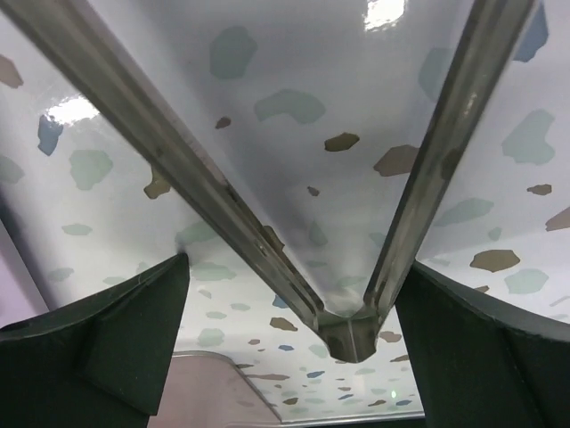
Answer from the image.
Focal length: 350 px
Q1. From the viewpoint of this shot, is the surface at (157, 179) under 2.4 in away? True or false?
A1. false

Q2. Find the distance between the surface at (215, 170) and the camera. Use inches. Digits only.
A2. 4.5

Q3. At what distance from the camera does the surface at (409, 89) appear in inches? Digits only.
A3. 3.7

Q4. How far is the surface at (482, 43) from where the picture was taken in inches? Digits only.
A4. 3.3

